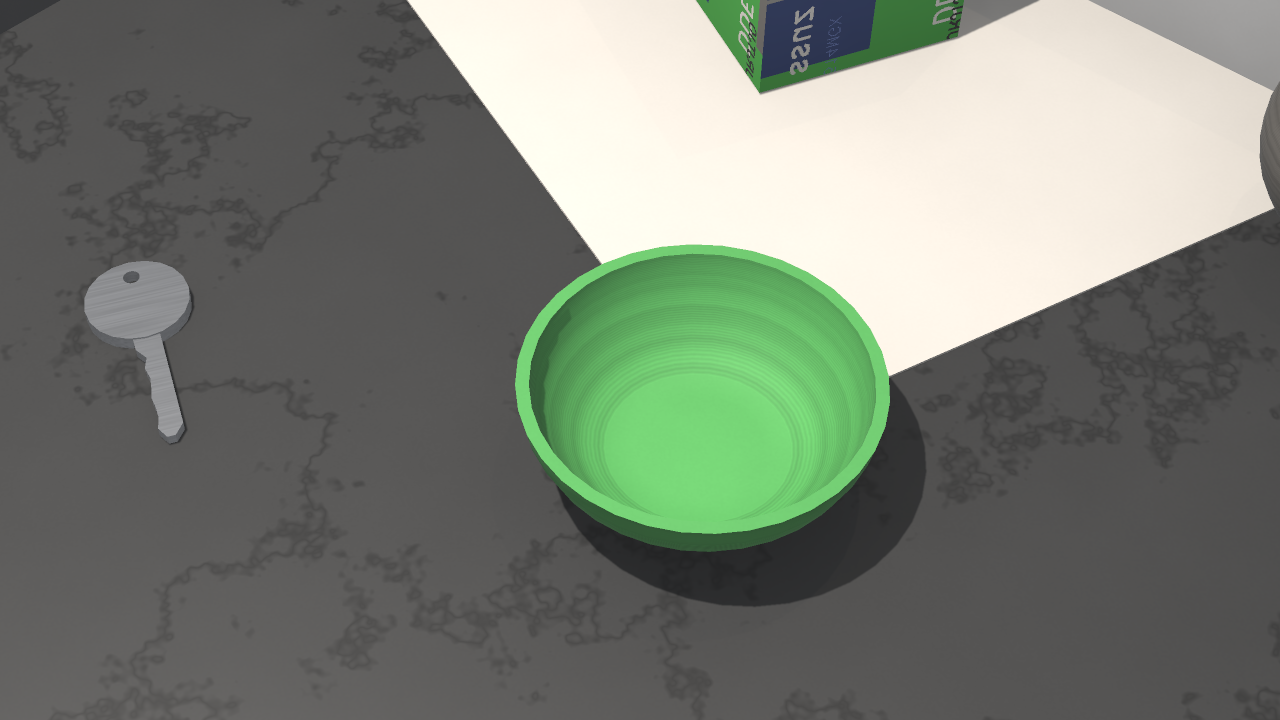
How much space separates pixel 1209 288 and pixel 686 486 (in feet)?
0.48

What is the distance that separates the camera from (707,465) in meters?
0.47

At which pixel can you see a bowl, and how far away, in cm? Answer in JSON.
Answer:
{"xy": [702, 396], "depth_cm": 47.9}

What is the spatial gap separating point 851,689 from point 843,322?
0.08 metres

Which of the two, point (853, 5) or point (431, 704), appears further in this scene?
point (853, 5)

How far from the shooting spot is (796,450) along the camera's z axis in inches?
18.44

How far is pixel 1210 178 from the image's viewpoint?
1.754 ft

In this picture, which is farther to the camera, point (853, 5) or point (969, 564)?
point (853, 5)

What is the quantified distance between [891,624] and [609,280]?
101 millimetres

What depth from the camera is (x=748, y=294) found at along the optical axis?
0.48 m

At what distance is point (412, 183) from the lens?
529 mm

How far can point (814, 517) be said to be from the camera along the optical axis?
436 mm

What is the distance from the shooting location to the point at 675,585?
45.0cm

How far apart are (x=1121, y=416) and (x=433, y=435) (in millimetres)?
161

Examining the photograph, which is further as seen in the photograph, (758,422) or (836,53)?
(836,53)

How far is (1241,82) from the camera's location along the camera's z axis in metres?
0.56

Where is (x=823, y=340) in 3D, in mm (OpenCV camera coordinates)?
(42, -4, 473)

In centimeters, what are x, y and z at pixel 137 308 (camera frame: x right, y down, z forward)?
(-12.1, -1.2, 49.5)
